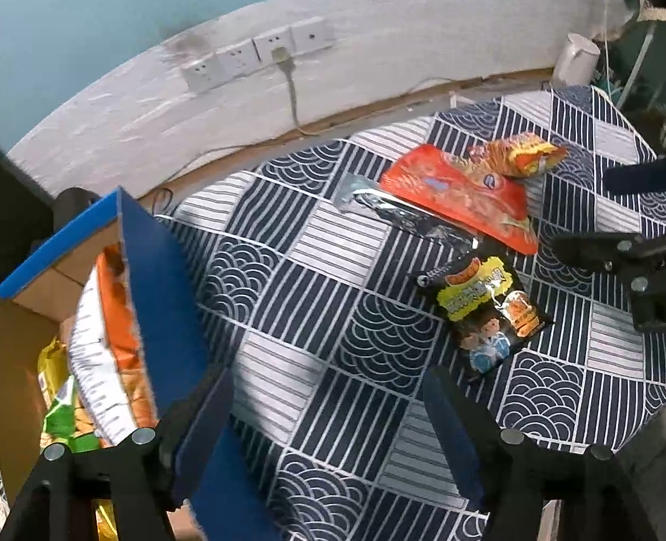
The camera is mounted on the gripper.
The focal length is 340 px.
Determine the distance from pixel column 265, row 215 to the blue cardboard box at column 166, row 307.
Around 13.3 cm.
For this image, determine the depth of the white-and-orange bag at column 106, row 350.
Around 17.1 cm.
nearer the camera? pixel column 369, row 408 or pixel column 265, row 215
Pixel column 369, row 408.
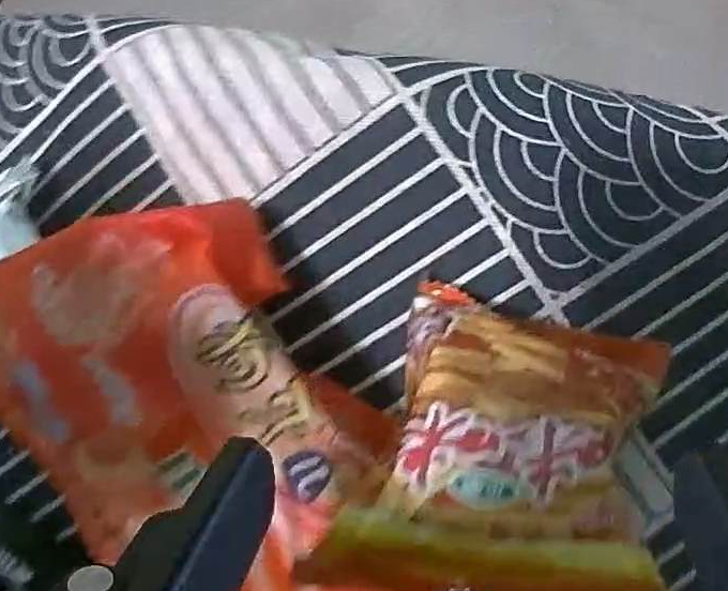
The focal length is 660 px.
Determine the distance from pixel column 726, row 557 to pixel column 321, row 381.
Around 12.7 cm.
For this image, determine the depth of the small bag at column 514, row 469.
Around 12.4 cm.
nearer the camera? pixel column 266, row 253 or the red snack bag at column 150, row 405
The red snack bag at column 150, row 405.
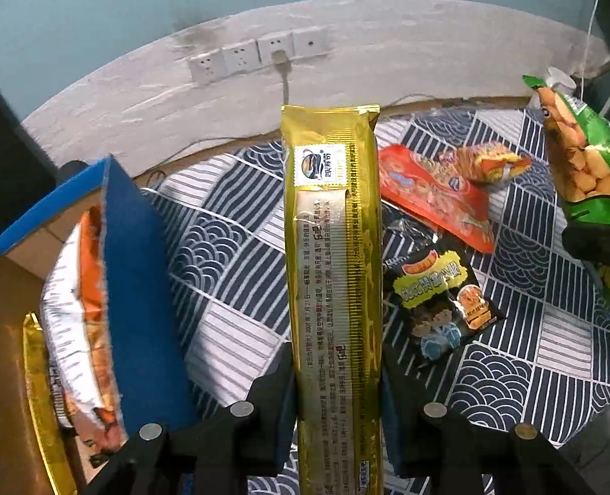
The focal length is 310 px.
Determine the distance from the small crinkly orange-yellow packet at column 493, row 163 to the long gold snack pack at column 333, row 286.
Around 24.6 cm.
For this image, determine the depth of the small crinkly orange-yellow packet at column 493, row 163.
Around 24.8 cm.
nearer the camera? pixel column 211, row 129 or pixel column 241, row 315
Pixel column 241, row 315.
